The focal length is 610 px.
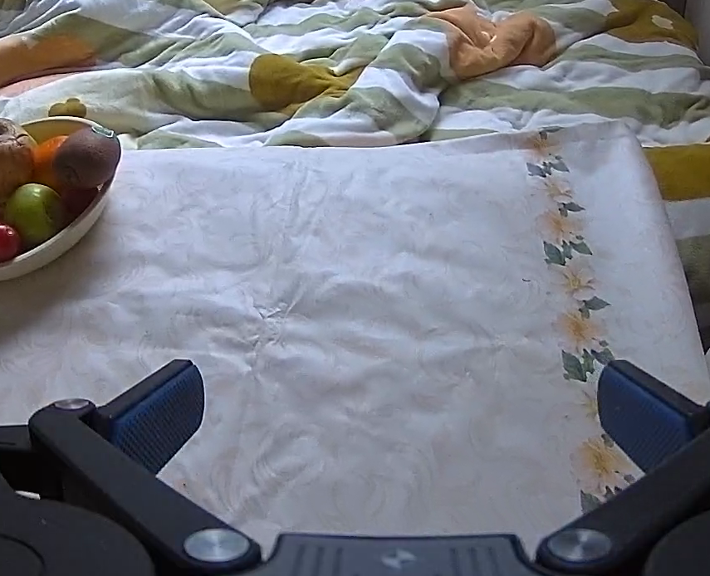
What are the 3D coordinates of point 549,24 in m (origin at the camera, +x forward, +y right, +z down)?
(0.945, 0.328, -0.443)

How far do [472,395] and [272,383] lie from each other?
4.65 inches

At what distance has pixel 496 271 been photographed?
41.6 centimetres

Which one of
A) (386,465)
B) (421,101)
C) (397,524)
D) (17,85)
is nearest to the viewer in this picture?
(397,524)

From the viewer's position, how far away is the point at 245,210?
0.466 metres

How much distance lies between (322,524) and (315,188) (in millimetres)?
264

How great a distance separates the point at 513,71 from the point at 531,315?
25.73 inches

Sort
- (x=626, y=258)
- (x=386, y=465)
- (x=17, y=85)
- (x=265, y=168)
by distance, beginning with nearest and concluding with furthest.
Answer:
(x=386, y=465) → (x=626, y=258) → (x=265, y=168) → (x=17, y=85)

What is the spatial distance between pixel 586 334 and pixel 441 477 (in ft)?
0.445

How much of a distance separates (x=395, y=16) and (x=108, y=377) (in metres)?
0.875

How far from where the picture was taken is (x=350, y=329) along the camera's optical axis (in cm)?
39.1

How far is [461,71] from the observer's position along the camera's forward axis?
0.897 metres

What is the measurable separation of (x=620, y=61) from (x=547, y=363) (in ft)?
2.464

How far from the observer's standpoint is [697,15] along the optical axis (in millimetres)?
1140

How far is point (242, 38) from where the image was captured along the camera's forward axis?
0.914m

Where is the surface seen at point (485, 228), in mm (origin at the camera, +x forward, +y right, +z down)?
(444, 95, -43)

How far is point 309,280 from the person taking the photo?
41.8cm

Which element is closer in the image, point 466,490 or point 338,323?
point 466,490

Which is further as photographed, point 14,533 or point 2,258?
point 2,258

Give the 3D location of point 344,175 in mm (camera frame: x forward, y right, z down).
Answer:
(488, -9, -89)

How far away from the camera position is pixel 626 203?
44.3cm

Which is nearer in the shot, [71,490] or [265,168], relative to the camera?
[71,490]

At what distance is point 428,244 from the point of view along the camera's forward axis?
436mm
